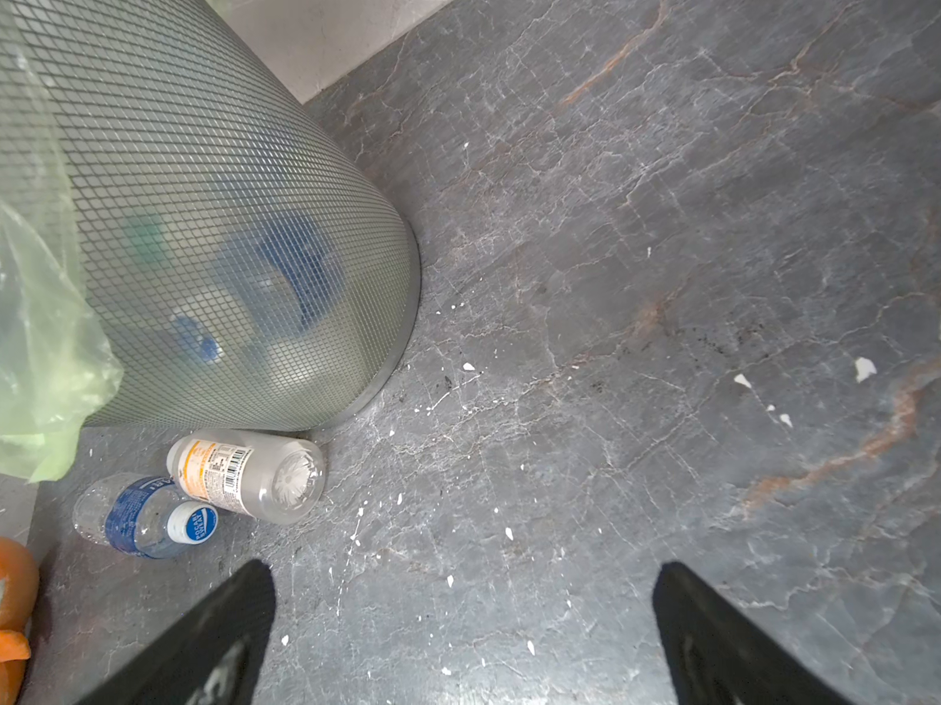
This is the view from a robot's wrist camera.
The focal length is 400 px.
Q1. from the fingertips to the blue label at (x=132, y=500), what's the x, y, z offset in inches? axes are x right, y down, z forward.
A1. (-11.1, 2.7, 9.6)

